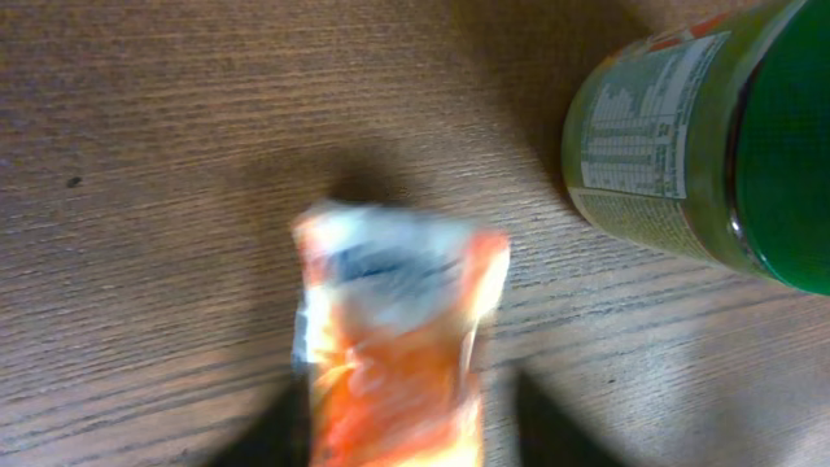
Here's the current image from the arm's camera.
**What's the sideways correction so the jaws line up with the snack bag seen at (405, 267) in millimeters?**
2mm left

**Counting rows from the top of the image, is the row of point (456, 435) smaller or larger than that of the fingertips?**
larger

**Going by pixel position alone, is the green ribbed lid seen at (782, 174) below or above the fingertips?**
above

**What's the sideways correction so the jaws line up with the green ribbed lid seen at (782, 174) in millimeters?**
65mm right

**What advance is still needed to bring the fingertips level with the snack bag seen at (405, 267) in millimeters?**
~20mm

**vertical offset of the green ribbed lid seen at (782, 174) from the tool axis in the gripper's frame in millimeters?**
50mm up

